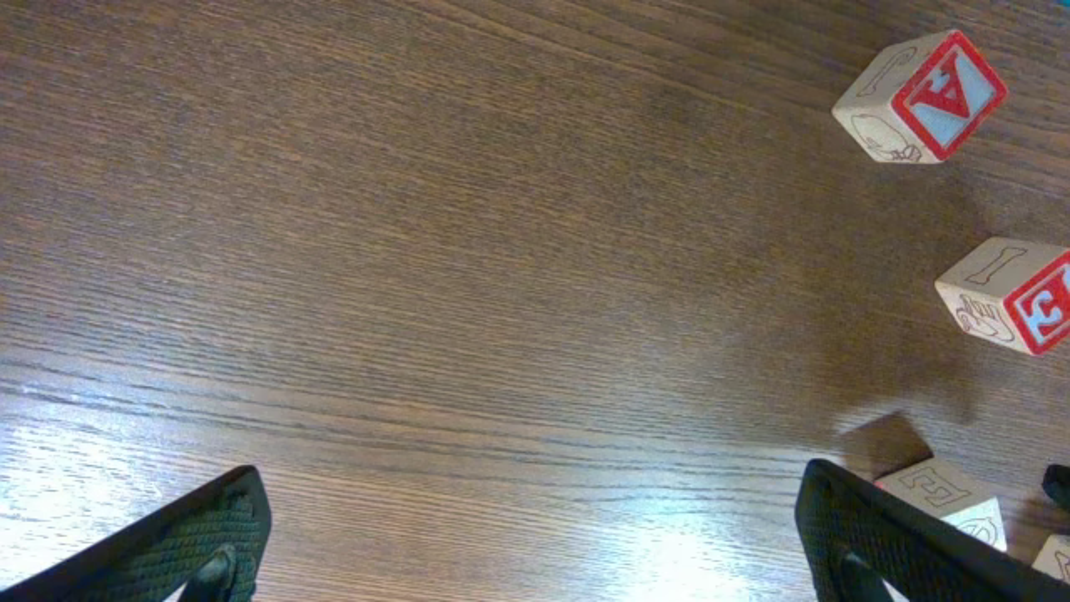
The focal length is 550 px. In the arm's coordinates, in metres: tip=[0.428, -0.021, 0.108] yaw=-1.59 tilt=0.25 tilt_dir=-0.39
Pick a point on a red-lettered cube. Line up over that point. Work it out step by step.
Red-lettered cube: pixel (927, 92)
Where the gripper would land: (507, 321)
Offset right in the picture: about 0.131 m
Offset up in the picture: about 0.082 m
Picture right, in the arm's axes = (cos(yaw), sin(yaw)) = (cos(-1.59), sin(-1.59)) = (-0.019, -1.000)
Picture up, in the arm's axes = (-sin(yaw), cos(yaw)) = (1.000, -0.019)
Move = offset right * picture right + offset up * picture up = 0.131 * (-0.019, -1.000) + 0.082 * (1.000, -0.019) = (0.080, -0.133) m
Goal = tip + move = (0.428, -0.021) + (0.080, -0.133) = (0.508, -0.154) m
Length of the move = sqrt(0.080^2 + (-0.133)^2) = 0.155 m
Lined up before moving (within 0.02 m)? 0.155 >= 0.02, so no
